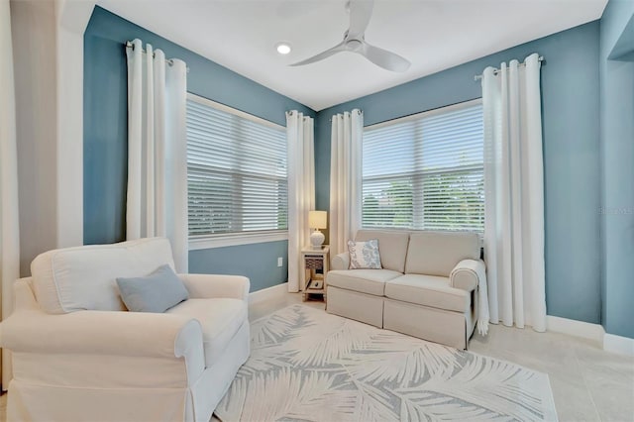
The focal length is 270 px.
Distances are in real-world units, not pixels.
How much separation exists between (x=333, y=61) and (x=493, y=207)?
7.32 feet

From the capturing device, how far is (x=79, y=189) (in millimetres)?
1943

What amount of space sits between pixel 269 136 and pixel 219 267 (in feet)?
5.90

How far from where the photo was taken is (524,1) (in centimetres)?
208

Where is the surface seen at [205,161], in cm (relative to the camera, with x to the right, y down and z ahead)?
(-119, -52, 290)

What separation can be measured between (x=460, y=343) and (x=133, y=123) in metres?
3.20

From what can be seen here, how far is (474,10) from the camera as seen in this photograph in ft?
7.09

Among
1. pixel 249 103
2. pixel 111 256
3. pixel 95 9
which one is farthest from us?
pixel 249 103

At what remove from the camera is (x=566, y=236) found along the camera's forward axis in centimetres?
245

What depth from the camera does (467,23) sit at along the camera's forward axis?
2.31 metres

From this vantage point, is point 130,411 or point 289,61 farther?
point 289,61

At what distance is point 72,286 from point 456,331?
2.60m

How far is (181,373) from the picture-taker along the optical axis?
128 centimetres

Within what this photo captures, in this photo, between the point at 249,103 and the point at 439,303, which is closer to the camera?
the point at 439,303

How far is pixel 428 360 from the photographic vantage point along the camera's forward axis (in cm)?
204

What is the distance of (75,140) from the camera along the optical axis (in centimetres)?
193

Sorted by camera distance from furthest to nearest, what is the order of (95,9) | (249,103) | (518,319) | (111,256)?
1. (249,103)
2. (518,319)
3. (95,9)
4. (111,256)

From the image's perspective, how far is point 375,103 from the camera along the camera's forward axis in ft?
12.1

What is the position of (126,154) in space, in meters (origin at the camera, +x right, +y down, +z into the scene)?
(-1.60, -0.48, 2.27)

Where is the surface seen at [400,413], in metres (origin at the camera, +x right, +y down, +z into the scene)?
(0.46, 1.12, 1.50)

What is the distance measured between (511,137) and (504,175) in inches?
14.7

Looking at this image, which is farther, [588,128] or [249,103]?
[249,103]

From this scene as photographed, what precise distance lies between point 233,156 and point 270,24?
141 cm
